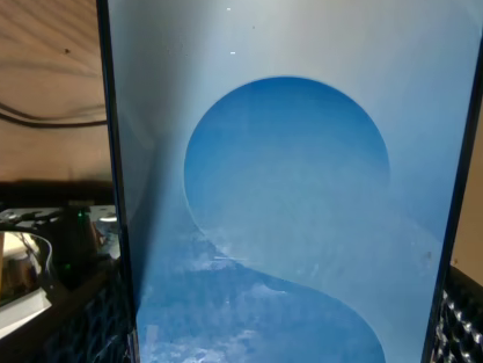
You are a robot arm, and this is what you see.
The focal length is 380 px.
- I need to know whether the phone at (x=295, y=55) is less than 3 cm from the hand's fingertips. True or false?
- false
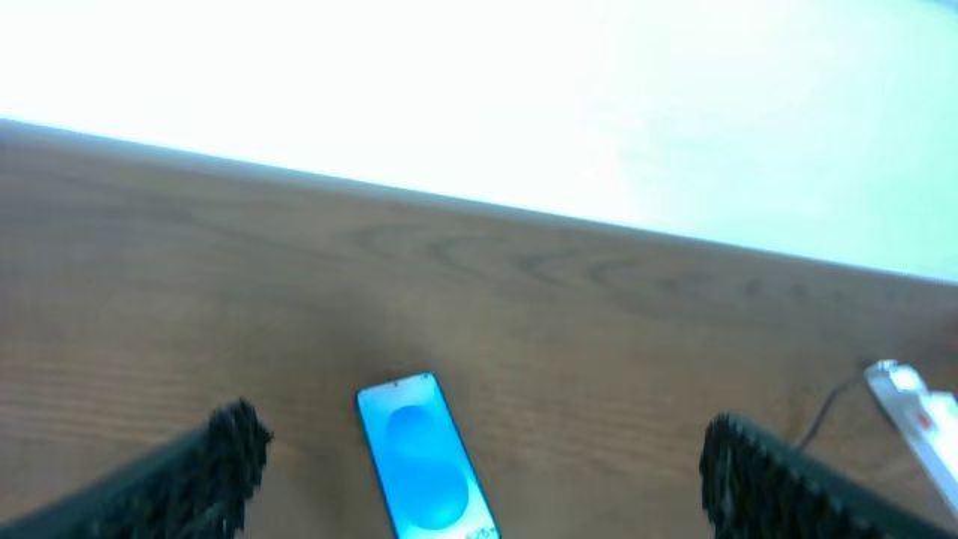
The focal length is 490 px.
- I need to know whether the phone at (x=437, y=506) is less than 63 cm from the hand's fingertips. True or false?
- true
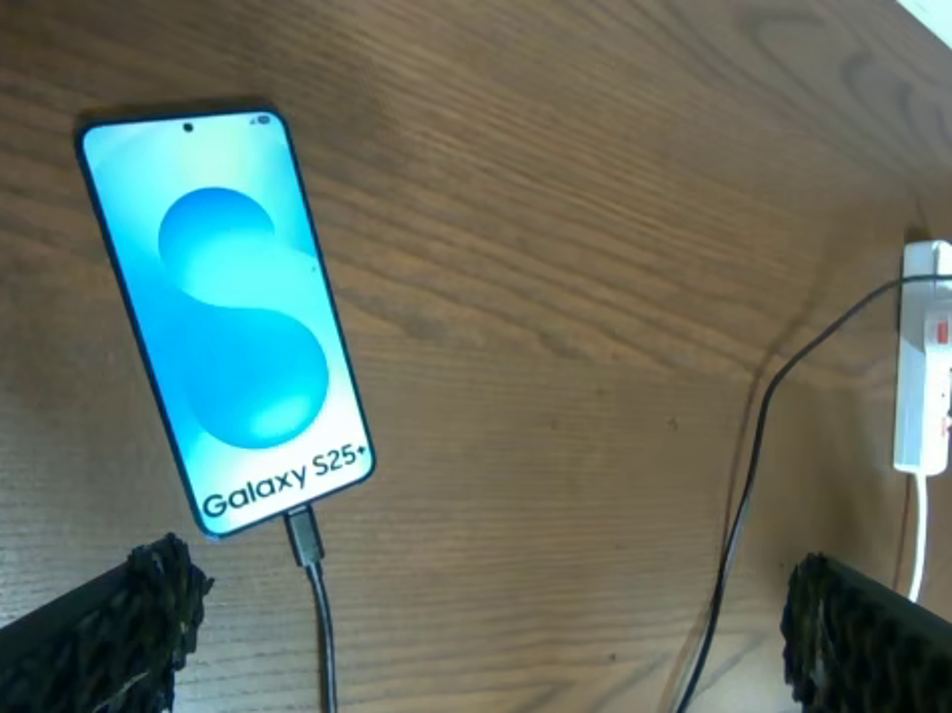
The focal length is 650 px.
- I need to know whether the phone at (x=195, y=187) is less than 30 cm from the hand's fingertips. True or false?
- true
